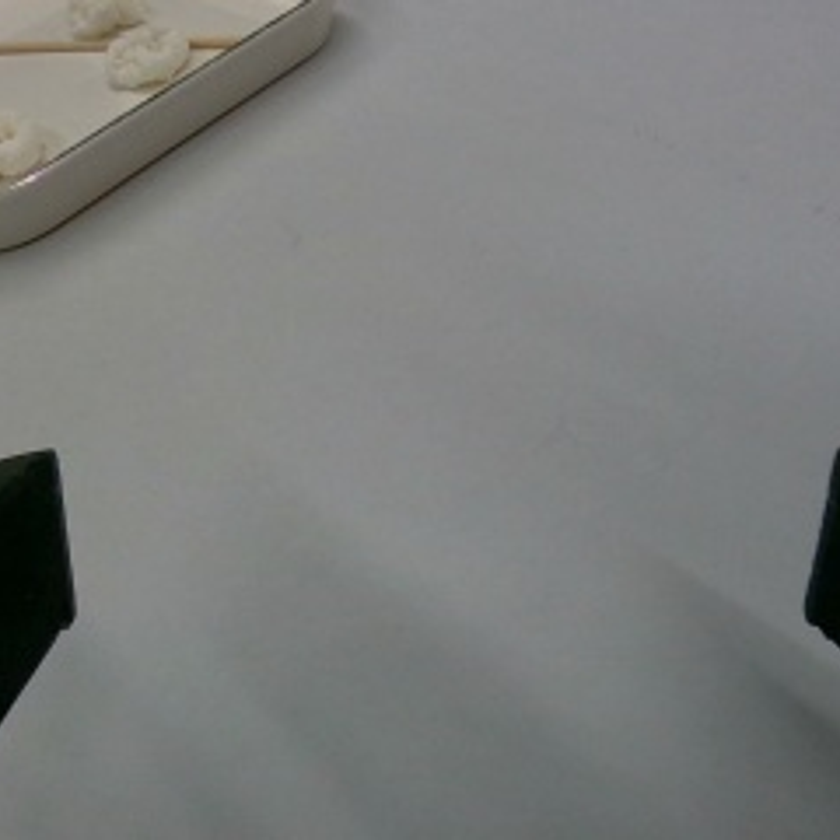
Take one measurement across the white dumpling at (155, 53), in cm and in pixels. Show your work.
Real size ≈ 2.5 cm
Endpoints: (105, 64), (187, 46)
Size in pixels = √((187 - 105)² + (64 - 46)²) = 84 px
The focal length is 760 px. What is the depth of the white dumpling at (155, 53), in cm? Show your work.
Distance from the camera = focal length × real size / size in pixels = 760 × 2.5 / 84 = 22.6 cm
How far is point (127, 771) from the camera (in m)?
0.108
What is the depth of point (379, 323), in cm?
15.6
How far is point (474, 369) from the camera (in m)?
0.146
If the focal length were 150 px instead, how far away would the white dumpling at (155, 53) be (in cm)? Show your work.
Distance from the camera = focal length × real size / size in pixels = 150 × 2.5 / 84 = 4.5 cm
